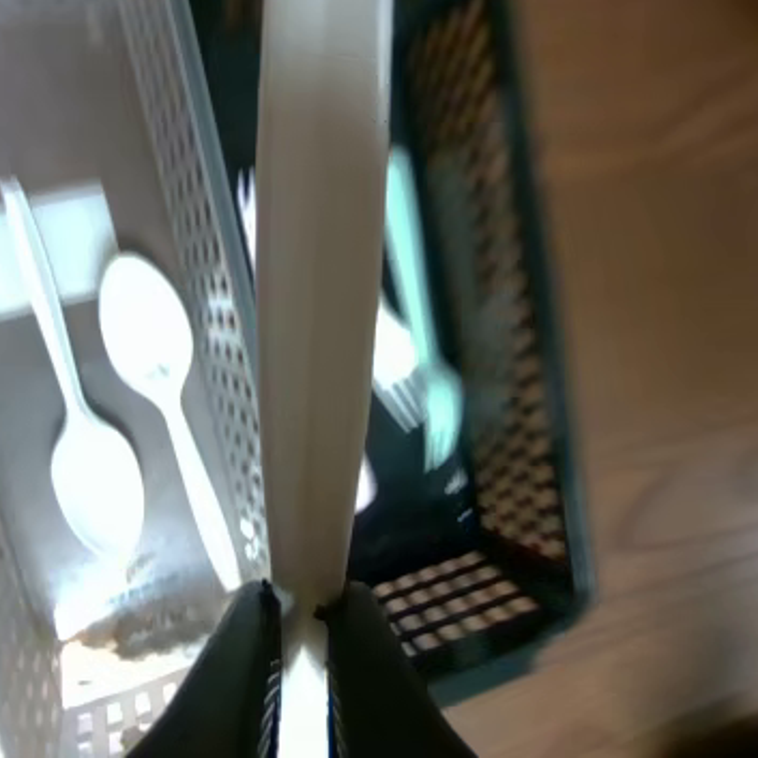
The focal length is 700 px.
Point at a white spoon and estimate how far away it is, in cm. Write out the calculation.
Position in the image: (97, 471)
Endpoints: (0, 188), (124, 561)
Apparent size = sqrt((124 - 0)^2 + (561 - 188)^2) = 393 px
Real size: about 17.5 cm
Distance = focal length * real size / apparent size = 700 * 17.5 / 393 = 31.2 cm
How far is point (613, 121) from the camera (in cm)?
37.8
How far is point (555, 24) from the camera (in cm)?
36.1
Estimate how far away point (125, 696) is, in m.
0.336
